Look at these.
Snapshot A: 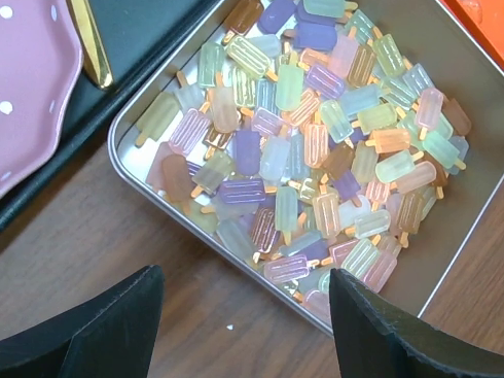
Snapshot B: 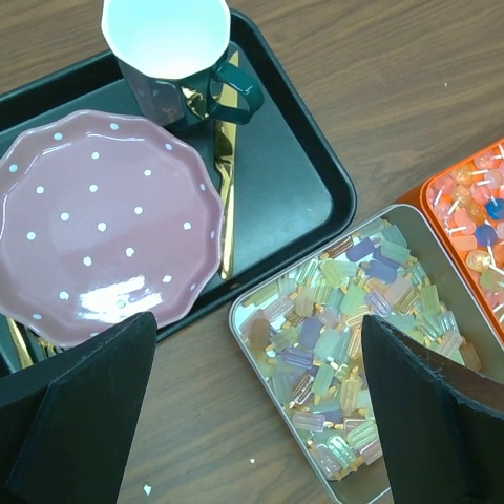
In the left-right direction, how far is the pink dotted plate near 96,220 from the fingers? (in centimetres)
left by 14.6
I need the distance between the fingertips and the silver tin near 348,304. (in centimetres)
23.6
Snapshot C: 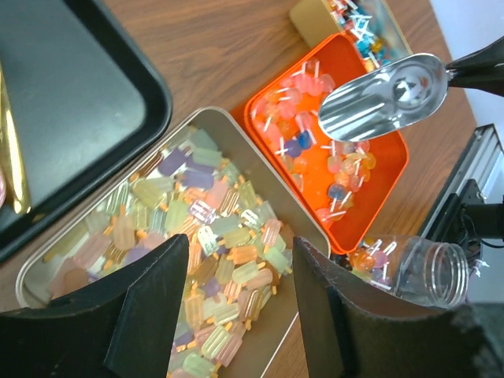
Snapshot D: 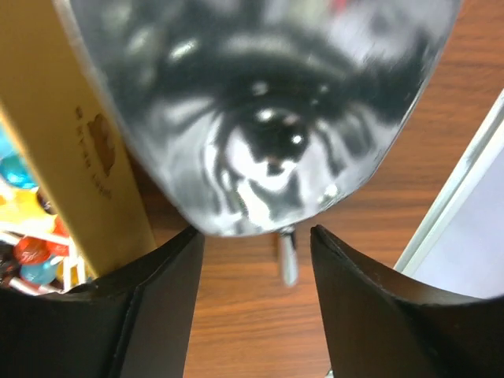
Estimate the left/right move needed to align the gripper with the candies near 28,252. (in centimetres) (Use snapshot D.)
left by 9.8
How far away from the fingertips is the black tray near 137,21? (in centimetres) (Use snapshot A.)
17.0
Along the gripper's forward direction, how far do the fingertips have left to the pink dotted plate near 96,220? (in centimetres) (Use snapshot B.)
17.0
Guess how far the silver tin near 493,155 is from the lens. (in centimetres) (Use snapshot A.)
25.7
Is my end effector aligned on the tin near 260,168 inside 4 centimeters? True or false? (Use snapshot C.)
false
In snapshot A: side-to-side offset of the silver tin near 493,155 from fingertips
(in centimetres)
right by 15.5
